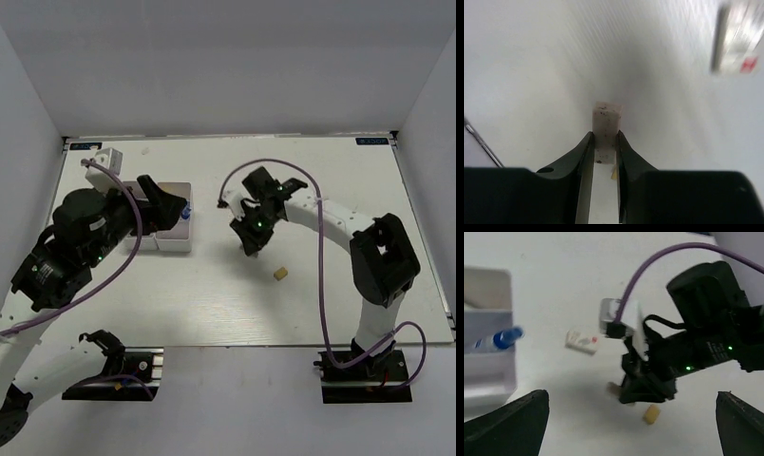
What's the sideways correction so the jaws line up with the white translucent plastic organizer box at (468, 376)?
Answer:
Left 9.8 inches
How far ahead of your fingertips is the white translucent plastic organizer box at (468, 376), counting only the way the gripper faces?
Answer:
7.0 inches
